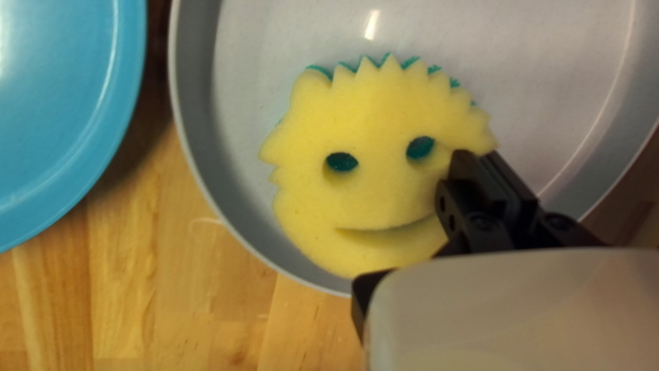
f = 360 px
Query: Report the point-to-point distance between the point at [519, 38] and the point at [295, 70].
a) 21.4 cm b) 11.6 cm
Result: b
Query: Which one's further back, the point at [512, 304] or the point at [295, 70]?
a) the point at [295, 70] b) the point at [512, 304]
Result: a
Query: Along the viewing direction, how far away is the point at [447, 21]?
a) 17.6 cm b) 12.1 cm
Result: a
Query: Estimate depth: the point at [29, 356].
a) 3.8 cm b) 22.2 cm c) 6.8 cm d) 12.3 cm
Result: b
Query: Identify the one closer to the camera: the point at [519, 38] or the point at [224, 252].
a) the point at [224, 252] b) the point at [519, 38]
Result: b
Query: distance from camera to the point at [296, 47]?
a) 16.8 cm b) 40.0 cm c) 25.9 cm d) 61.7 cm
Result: a
